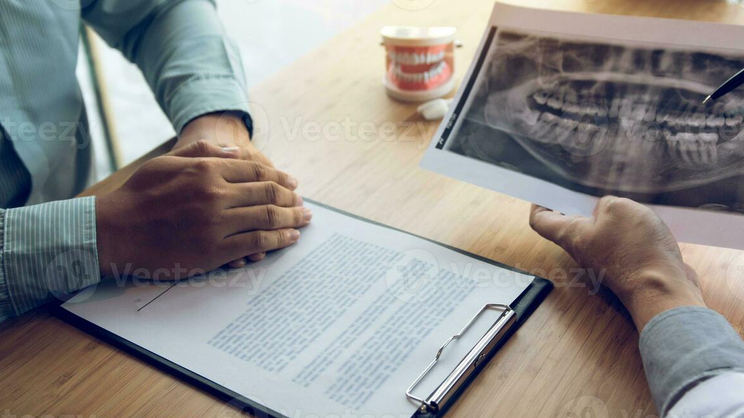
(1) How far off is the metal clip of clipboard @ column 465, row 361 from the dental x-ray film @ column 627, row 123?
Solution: 10.2 in.
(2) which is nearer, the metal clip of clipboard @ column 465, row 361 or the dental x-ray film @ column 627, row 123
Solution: The metal clip of clipboard.
